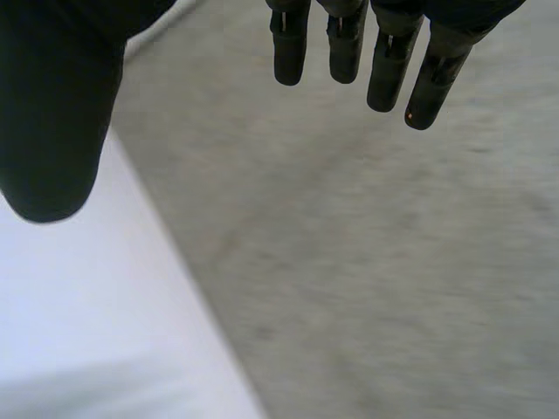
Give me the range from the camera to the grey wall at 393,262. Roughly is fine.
~0.58 meters.

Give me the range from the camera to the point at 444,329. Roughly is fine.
~0.54 meters.

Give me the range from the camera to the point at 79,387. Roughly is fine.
~0.30 meters.

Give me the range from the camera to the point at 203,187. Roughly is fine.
~0.73 meters.

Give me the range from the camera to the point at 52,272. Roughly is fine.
~0.36 meters.

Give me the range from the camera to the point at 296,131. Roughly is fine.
~0.71 meters.

